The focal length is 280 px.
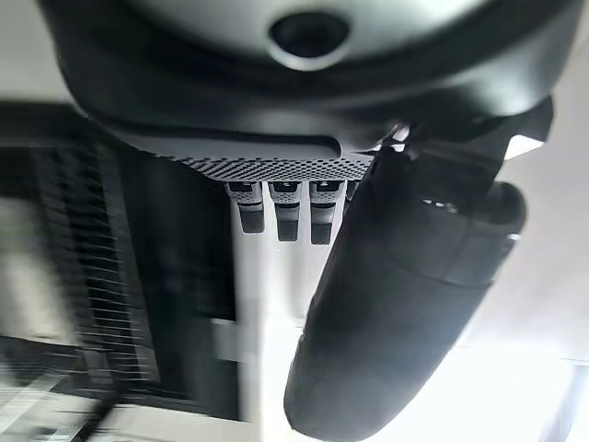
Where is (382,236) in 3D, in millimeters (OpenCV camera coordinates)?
(18, 1, 65)

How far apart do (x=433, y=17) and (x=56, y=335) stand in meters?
0.824

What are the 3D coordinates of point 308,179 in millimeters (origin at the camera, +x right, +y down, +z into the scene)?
(1, -24, 123)

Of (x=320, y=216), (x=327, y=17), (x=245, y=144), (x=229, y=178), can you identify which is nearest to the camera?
(x=327, y=17)

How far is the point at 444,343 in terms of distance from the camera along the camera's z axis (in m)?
0.072

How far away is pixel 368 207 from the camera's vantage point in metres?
0.067

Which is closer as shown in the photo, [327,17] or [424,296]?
[327,17]

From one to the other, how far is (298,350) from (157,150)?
76mm

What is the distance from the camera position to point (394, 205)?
0.062m

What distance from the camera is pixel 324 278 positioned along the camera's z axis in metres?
0.084

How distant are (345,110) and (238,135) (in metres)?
0.023

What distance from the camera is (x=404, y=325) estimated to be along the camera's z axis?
0.228 feet

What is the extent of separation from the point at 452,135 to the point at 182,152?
0.058 m

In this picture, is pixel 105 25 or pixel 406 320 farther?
pixel 406 320

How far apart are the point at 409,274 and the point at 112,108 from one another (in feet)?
0.233

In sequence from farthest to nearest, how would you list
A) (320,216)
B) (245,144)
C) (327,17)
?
(320,216) → (245,144) → (327,17)

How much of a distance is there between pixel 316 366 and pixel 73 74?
0.091m

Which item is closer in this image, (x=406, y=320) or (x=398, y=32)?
(x=398, y=32)

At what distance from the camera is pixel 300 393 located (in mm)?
93

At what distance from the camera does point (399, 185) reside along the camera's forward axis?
61mm

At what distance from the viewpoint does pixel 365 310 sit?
72 mm

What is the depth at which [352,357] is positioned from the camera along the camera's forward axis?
7.7cm

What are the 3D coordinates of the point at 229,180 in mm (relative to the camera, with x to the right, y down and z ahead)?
(-35, -24, 125)
